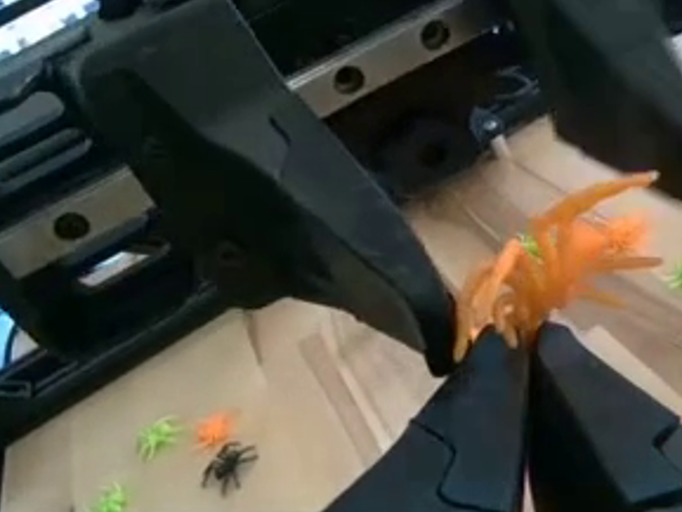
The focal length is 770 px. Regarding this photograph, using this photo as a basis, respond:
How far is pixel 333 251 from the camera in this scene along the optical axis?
111 millimetres

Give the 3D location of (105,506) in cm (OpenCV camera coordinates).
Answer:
(-13.6, 14.7, 48.0)

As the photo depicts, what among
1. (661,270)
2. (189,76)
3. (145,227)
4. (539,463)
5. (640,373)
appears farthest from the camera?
(661,270)

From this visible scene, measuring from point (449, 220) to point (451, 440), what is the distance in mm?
475

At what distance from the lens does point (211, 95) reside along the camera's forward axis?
0.127 m

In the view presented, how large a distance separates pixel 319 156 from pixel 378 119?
0.059 meters

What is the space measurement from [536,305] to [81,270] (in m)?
0.111

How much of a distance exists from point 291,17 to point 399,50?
22 millimetres

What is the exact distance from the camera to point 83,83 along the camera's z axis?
0.426 feet

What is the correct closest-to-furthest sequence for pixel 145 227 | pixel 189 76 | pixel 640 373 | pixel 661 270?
pixel 189 76 → pixel 145 227 → pixel 640 373 → pixel 661 270

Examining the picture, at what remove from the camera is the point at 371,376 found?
0.455 meters

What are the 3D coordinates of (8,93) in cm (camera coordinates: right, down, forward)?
(-5.7, -2.9, 14.2)

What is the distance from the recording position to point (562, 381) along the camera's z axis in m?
0.083

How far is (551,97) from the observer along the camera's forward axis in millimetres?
142

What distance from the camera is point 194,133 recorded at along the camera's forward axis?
127 millimetres

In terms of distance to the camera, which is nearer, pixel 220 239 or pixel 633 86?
pixel 633 86

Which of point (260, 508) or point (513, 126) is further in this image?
point (513, 126)

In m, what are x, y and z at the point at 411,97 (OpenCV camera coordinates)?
(0.016, -0.035, 0.167)

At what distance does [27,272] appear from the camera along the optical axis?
16.0 centimetres

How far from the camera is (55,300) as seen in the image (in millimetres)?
169

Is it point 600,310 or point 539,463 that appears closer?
point 539,463

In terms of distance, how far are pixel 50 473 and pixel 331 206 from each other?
0.485 m

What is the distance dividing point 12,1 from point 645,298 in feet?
9.606
